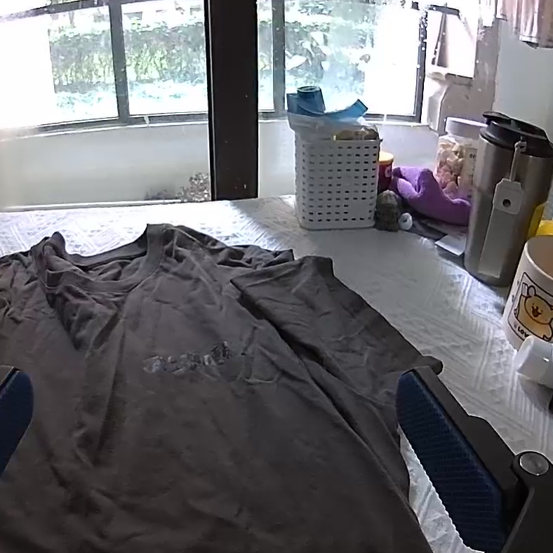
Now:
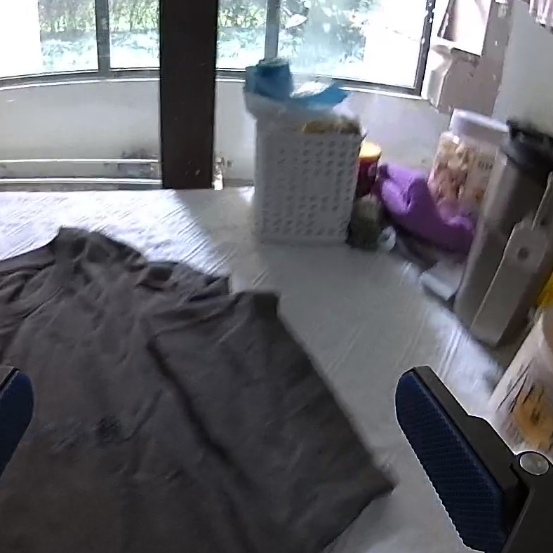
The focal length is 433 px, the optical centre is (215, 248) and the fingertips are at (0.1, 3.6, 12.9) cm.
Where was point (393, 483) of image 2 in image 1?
[439, 367]
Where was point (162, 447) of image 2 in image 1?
[266, 359]
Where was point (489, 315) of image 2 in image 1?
[489, 256]
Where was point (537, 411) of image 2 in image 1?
[535, 307]
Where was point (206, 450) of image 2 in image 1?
[300, 358]
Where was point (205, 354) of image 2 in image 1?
[285, 298]
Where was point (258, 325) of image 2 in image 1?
[321, 278]
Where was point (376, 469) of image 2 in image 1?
[426, 359]
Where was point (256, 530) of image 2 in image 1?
[348, 402]
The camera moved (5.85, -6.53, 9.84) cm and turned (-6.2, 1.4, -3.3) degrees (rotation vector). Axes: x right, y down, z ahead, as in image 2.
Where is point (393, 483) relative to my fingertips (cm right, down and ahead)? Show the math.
Match in image 1: (439, 367)
Lens distortion: too large to triangulate
Depth by eye ≈ 20.8 cm
Right of the camera ≈ 10.2 cm
Down from the camera ≈ 13.6 cm
Offset = (right, down, depth) - fingertips = (10.2, 13.6, 20.8) - (0.1, 3.6, 12.9) = (10.1, 10.0, 7.9) cm
Would closing now pinch that exact spot? no
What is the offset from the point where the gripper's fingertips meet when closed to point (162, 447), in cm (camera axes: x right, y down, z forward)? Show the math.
Match in image 1: (266, 359)
Lens distortion: too large to triangulate
Depth by eye ≈ 23.1 cm
Right of the camera ≈ -3.1 cm
Down from the camera ≈ 11.5 cm
Offset = (right, down, depth) - fingertips = (-3.1, 11.5, 23.1) - (0.1, 3.6, 12.9) = (-3.2, 7.9, 10.2) cm
Would closing now pinch that exact spot? no
